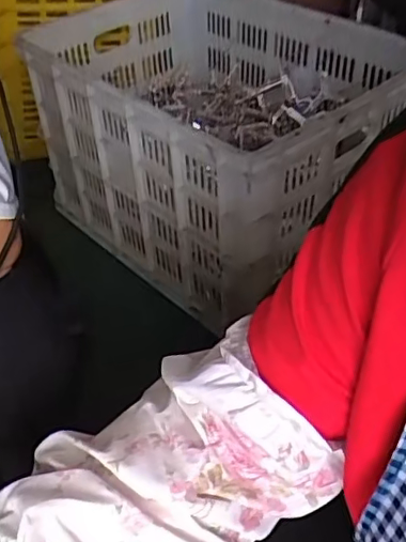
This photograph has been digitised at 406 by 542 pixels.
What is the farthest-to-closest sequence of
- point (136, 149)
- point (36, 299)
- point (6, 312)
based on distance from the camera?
point (136, 149) → point (36, 299) → point (6, 312)

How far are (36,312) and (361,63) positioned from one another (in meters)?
0.87

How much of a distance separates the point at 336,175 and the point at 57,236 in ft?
1.80

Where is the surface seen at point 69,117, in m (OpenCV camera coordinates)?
(-0.250, -0.287, 1.152)

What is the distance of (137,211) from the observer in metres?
1.15

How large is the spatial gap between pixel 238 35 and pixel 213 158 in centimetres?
63.1

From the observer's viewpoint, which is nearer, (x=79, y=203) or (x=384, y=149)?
(x=384, y=149)

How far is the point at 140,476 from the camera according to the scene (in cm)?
32.2

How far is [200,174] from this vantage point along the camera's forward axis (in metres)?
0.94

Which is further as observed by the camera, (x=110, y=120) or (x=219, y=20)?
(x=219, y=20)

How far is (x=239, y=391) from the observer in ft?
1.07

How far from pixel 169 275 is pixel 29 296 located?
611mm

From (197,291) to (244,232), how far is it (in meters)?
0.20

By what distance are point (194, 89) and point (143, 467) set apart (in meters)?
1.02

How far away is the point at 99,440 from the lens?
0.35 meters

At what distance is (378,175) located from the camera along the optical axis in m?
0.27

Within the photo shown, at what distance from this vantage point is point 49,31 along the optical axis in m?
1.26

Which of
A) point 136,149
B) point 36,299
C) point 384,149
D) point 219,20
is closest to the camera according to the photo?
point 384,149

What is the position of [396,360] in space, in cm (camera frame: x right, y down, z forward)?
(8.3, 3.9, 26.2)

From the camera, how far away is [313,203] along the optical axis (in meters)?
0.99

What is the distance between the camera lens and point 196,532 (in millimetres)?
333

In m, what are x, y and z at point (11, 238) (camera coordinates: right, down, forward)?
(-0.169, -0.028, 0.530)

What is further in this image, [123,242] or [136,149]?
[123,242]
